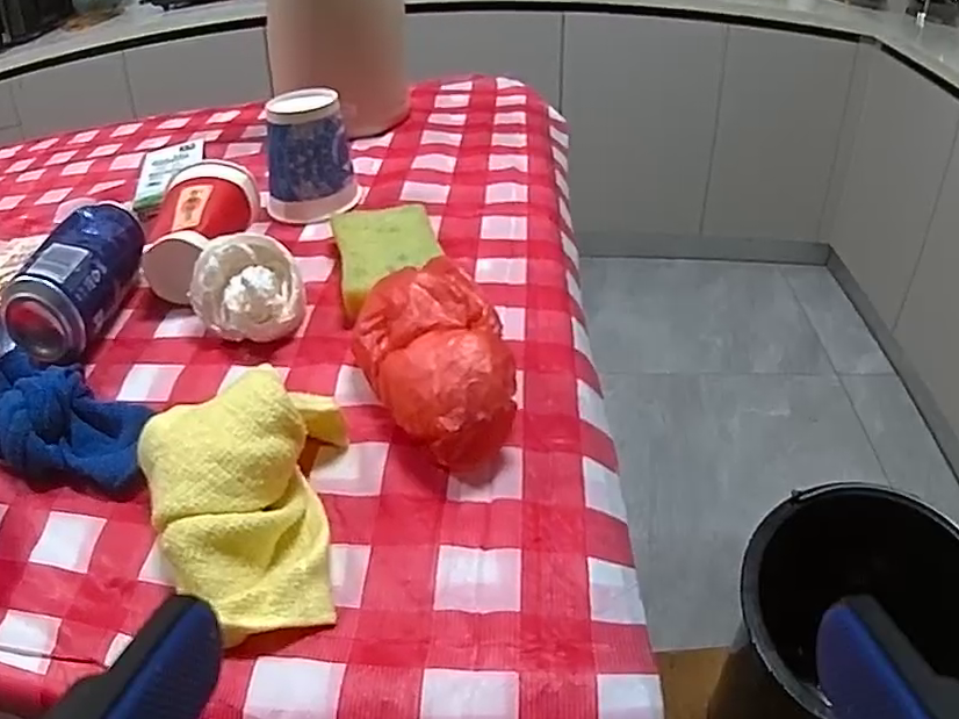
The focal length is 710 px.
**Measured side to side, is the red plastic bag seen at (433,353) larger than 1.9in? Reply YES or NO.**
YES

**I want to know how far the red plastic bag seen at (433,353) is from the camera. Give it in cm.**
30.3cm

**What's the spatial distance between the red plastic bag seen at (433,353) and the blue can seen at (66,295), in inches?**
8.8in

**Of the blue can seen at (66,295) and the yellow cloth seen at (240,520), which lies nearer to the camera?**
The yellow cloth

